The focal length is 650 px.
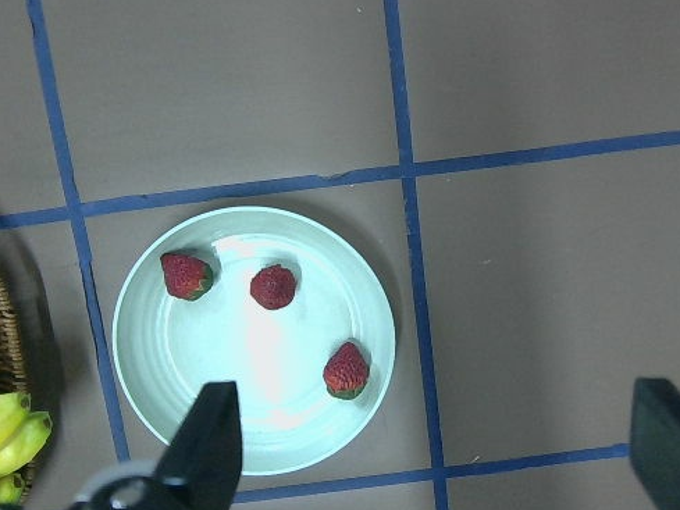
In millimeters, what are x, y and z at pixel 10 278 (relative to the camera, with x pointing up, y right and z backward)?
(-17, -239, -491)

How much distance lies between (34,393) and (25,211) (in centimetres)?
13.9

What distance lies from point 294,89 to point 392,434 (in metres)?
0.267

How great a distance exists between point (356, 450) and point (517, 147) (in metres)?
0.259

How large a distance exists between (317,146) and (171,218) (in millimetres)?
117

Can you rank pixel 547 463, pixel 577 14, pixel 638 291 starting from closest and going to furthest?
pixel 577 14 < pixel 638 291 < pixel 547 463

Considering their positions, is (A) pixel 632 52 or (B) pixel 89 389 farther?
(B) pixel 89 389

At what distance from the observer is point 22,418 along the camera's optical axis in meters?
0.422

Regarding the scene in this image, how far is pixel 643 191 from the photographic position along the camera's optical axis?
0.453m

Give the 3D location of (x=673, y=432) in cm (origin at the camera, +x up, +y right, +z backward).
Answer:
(-3.3, 6.2, -11.9)

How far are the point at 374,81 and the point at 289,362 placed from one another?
8.34 inches

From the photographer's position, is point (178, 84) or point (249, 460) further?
point (249, 460)

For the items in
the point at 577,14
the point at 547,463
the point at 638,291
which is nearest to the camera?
the point at 577,14

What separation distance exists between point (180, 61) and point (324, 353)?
23.0 centimetres

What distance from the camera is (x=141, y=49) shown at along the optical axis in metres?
0.452

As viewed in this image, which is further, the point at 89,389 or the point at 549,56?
the point at 89,389

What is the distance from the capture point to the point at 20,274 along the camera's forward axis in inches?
19.30

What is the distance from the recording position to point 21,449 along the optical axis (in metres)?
0.443

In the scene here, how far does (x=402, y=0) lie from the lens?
0.435 m

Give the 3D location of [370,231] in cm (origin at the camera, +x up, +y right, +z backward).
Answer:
(1.7, 2.2, -47.0)

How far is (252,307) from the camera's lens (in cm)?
47.9

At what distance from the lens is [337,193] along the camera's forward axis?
0.465m

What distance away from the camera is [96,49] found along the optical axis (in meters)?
0.453
